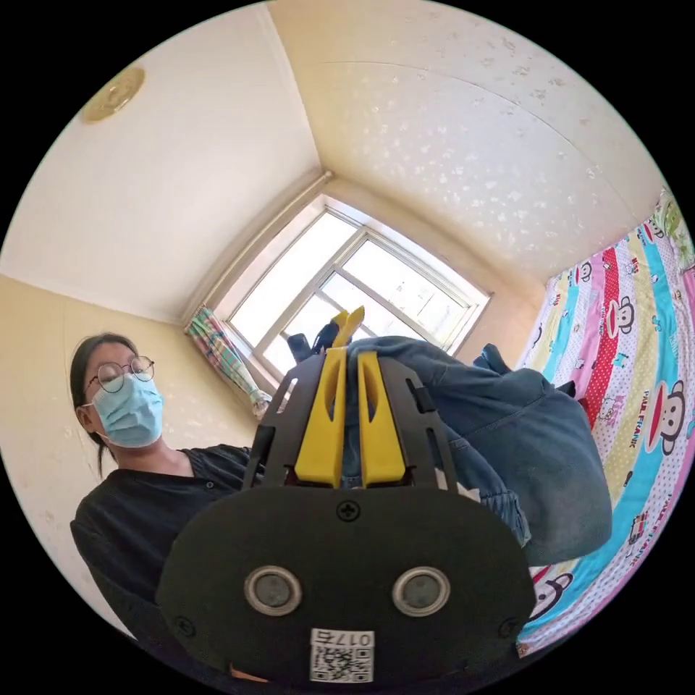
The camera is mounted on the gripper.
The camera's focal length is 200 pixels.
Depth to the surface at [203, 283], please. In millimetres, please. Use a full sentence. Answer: The estimated depth of the surface at [203, 283] from the camera is 1532 millimetres.
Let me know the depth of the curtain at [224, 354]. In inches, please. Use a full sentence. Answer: Relative to the camera, the curtain at [224, 354] sits at a depth of 56 inches.
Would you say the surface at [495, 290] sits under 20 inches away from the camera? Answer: Nope.
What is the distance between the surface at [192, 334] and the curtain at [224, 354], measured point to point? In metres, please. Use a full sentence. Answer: The 3D distance between the surface at [192, 334] and the curtain at [224, 354] comes to 0.53 metres.
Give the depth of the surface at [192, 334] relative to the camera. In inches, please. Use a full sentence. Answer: The surface at [192, 334] sits 62 inches from the camera.
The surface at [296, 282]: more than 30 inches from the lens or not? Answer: Yep.
